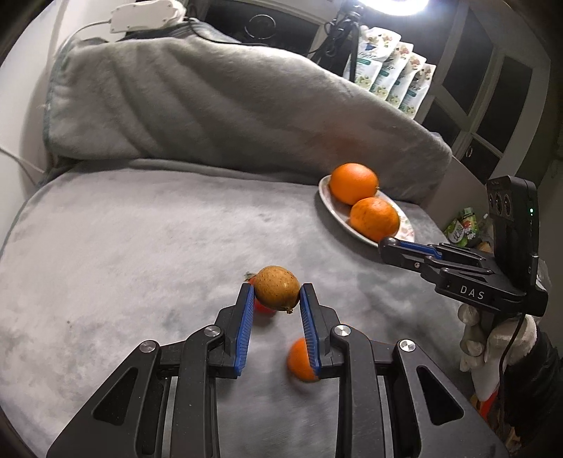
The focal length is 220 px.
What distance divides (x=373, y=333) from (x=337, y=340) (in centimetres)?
15.3

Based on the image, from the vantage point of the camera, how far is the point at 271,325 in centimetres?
17.3

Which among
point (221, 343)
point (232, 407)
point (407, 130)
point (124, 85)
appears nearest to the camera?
point (221, 343)

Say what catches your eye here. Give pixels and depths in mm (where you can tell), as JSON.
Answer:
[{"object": "brown speckled fruit", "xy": [277, 288], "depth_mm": 113}, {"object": "small mandarin", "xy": [299, 359], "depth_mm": 134}, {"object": "red tomato", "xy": [261, 308]}, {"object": "grey blanket", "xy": [141, 226], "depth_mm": 199}]

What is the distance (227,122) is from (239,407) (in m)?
0.304

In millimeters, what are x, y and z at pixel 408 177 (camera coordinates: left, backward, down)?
(-306, -425, -132)

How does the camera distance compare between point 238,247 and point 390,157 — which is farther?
point 390,157

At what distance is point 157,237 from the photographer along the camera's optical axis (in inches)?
7.76

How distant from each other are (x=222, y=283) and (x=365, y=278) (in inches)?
6.65

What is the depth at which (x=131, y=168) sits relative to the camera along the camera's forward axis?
0.258m

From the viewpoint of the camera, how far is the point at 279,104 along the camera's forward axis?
9.78 inches

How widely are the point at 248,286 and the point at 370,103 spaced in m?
0.337

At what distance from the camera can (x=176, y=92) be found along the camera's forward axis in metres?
0.205

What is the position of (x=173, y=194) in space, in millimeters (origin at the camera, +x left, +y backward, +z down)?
(131, -249, -50)

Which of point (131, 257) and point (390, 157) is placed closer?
point (131, 257)

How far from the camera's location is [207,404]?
0.140ft

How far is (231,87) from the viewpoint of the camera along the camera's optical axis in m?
0.219

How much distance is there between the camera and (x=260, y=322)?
0.565 ft
